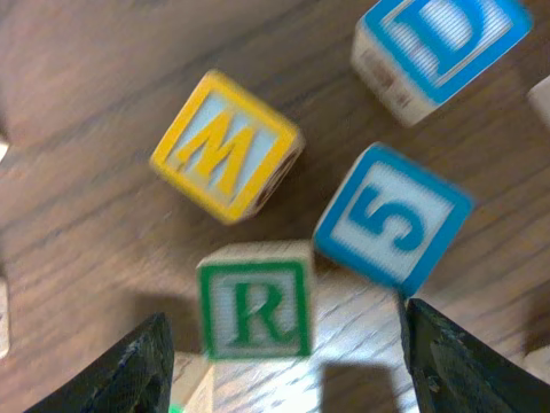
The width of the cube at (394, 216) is 3 cm.
